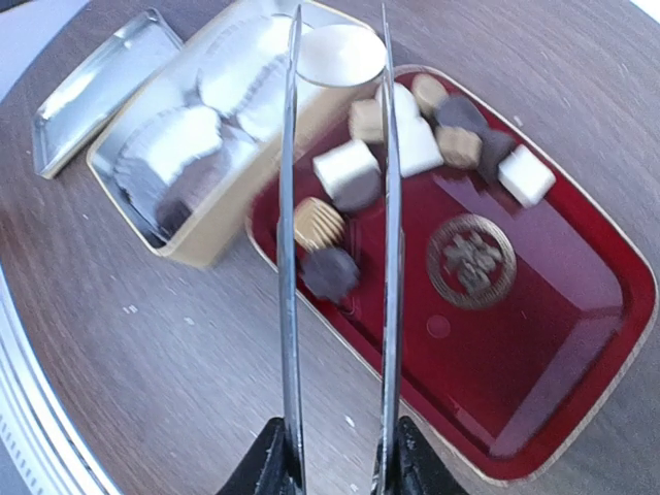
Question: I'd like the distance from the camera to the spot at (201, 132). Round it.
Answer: Depth: 24 centimetres.

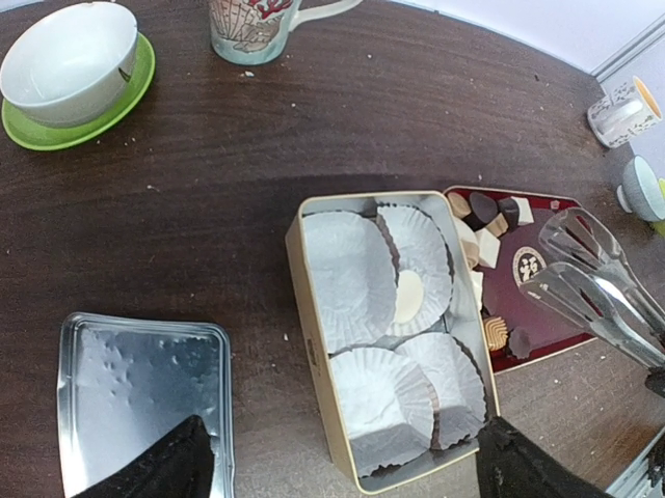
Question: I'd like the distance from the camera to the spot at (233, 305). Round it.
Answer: Depth: 23 centimetres.

